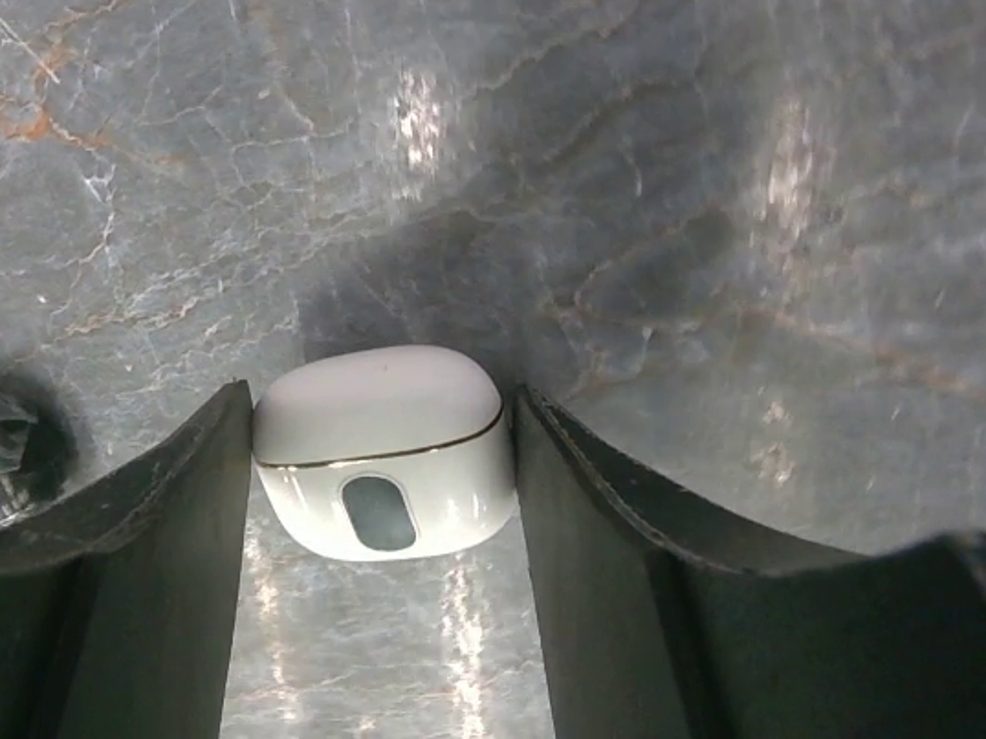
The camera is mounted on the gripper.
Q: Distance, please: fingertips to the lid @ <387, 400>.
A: 20 millimetres
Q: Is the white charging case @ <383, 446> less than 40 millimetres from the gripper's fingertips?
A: yes
